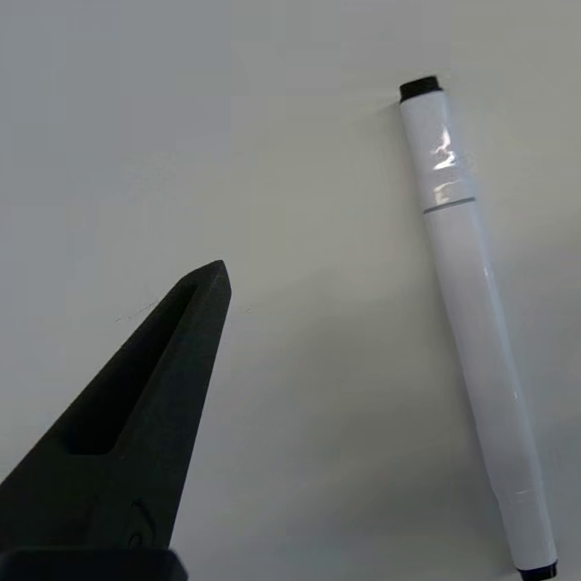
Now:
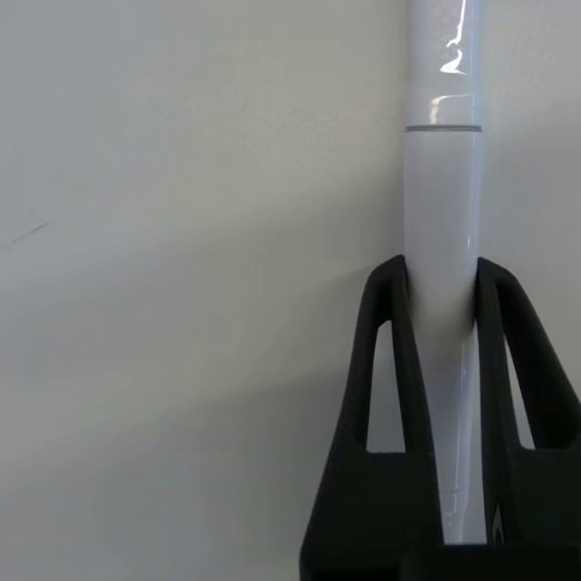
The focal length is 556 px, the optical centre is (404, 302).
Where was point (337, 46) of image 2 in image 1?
[364, 155]
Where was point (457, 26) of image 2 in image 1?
[442, 136]
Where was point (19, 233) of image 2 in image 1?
[137, 305]
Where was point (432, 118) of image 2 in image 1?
[438, 200]
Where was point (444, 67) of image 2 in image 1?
[438, 165]
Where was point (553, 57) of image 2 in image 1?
[517, 148]
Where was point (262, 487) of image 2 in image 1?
[323, 494]
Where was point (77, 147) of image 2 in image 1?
[181, 239]
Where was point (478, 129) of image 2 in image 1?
[468, 202]
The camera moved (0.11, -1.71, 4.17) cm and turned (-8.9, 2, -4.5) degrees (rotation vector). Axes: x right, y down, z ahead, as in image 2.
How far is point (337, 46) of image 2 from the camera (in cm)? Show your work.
In image 1: (364, 155)
Lens distortion: small
Without the rotation = (364, 155) rotated by (8.9, -2, 4.5) degrees = (357, 54)
Disparity in x = 357 − 337 = 20 px
Pixels from centre = 357 − 404 = -47 px
Depth = (focal length × move right − pixels from centre × move ahead) ÷ disparity = (556 × 0.11 − (-47) × 4.17) ÷ 20 = (61.16 − (-195.99)) ÷ 20 = 257.15 ÷ 20 = 12.9 cm
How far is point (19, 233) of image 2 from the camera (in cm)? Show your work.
In image 1: (137, 305)
Lens distortion: small
Without the rotation = (137, 305) rotated by (8.9, -2, 4.5) degrees = (113, 195)
Disparity in x = 113 − 19 = 94 px
Pixels from centre = 113 − 404 = -291 px
Depth = (focal length × move right − pixels from centre × move ahead) ÷ disparity = (556 × 0.11 − (-291) × 4.17) ÷ 94 = (61.16 − (-1213.47)) ÷ 94 = 1274.63 ÷ 94 = 13.6 cm
